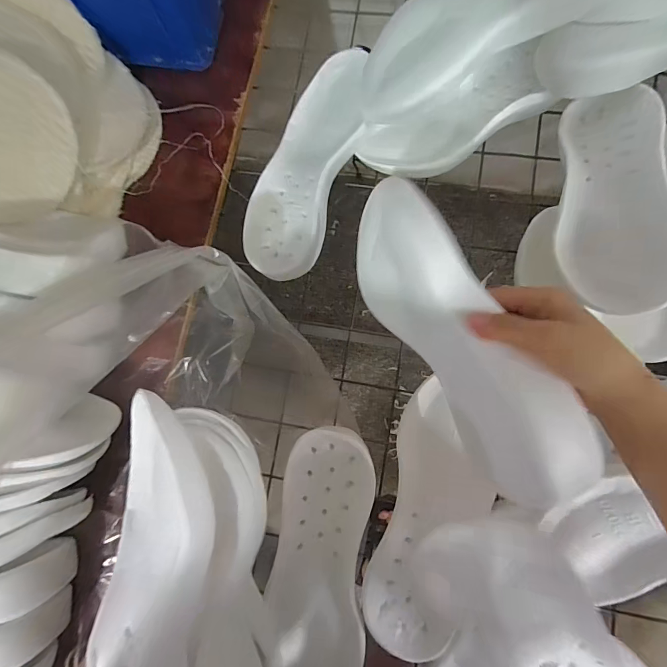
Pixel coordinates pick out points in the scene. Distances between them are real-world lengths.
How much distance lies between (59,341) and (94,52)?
38.5 cm

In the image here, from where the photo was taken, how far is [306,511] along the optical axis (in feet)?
1.394

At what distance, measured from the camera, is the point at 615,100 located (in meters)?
0.448

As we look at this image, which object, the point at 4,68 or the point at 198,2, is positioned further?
the point at 198,2

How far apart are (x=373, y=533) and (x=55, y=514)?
32.8 centimetres

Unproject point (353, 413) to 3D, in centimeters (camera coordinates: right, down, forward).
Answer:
(2.4, 9.8, 46.6)

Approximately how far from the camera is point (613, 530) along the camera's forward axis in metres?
0.360

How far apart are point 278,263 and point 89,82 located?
12.63 inches

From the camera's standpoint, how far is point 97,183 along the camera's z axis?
0.473 m

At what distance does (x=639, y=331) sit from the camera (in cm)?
38.9

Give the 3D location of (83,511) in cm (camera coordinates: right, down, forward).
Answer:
(-27.3, 19.5, 41.2)

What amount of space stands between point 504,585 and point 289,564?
223 millimetres

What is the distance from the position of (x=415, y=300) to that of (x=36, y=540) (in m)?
0.432

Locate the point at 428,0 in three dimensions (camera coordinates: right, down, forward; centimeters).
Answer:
(10.0, -35.2, 40.0)

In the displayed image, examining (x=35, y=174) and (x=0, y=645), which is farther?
(x=35, y=174)

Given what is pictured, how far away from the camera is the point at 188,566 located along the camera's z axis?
0.234m

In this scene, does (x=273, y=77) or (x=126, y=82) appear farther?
(x=273, y=77)

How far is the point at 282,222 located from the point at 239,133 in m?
0.157

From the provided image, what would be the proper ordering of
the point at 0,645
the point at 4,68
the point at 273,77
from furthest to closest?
the point at 273,77 → the point at 4,68 → the point at 0,645

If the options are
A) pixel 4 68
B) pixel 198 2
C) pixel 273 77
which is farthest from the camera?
pixel 273 77

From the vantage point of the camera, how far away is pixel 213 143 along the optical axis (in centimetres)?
50.3

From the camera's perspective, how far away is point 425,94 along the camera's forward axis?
1.342ft

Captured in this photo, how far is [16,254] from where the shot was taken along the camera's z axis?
36.7 cm
